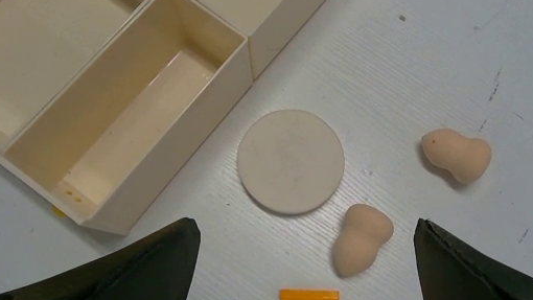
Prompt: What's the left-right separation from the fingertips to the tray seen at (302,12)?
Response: left 1.3 cm

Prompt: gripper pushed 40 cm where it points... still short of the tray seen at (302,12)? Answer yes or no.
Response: no

